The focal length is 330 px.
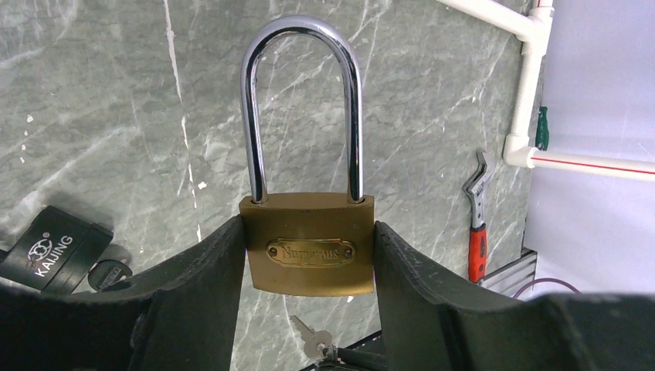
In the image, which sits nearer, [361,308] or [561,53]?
[361,308]

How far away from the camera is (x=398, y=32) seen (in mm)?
389

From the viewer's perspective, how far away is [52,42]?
0.754 ft

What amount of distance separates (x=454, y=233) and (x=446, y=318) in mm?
509

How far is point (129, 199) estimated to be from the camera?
0.275 m

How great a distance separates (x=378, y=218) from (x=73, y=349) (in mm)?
399

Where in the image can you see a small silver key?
(313, 338)

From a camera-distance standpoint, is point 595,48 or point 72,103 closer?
point 72,103

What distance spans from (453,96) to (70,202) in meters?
0.450

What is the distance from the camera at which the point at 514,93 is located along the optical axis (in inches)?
21.23

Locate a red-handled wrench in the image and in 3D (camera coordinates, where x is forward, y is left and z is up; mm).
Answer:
(476, 232), at (543, -245, -73)

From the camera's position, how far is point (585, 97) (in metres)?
0.580

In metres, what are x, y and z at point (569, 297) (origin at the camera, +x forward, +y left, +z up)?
(0.034, -0.025, -0.011)

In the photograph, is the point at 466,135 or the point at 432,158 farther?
the point at 466,135

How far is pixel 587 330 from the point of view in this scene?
0.106 ft

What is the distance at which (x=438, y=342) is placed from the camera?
6.2 cm

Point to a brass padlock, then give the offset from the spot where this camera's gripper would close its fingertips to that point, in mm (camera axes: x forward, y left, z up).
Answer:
[308,251], offset (-9, 2, -9)

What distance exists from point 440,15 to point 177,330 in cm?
46.1

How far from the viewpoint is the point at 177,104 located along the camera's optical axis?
0.280 m

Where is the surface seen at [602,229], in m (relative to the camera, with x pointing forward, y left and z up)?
(0.590, -0.494, -0.076)
